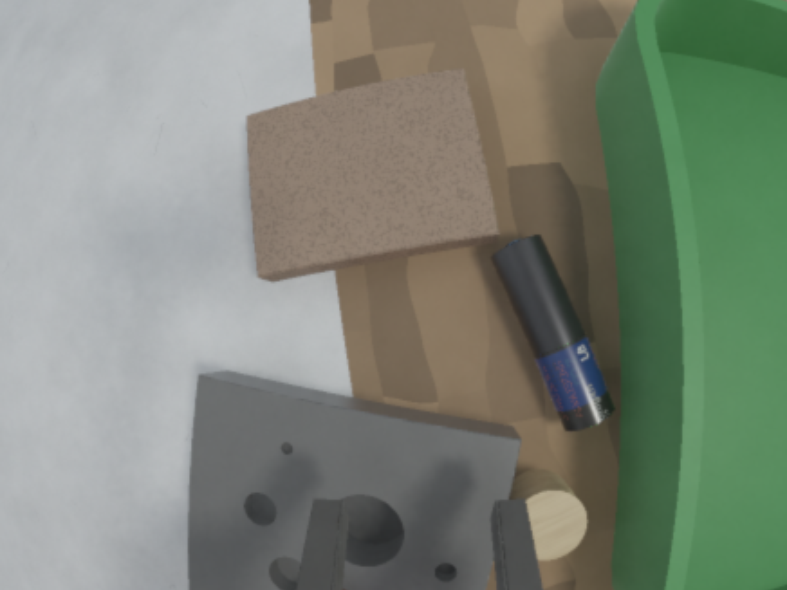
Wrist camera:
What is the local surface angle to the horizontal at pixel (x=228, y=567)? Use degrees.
Approximately 0°.
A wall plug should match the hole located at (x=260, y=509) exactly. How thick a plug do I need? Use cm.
Approximately 1.4 cm.
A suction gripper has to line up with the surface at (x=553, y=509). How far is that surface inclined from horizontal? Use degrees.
Approximately 0°.
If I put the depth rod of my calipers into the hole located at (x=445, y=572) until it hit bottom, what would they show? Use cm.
Approximately 0.6 cm.
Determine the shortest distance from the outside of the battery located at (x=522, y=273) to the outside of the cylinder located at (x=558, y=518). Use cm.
Approximately 1.9 cm.
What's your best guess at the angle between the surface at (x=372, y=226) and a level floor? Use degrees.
Approximately 0°.
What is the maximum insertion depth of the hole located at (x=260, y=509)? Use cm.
Approximately 0.6 cm.
